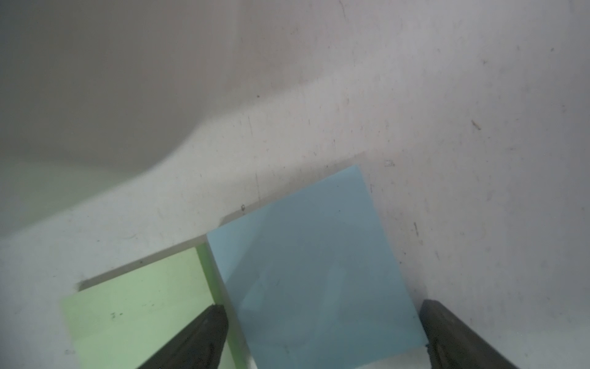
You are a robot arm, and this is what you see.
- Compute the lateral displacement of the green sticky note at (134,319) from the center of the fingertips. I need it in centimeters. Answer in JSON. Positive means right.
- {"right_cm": -9.1}
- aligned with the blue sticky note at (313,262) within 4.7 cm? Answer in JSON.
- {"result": true}
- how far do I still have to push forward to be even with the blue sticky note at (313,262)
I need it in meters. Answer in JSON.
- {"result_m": 0.006}
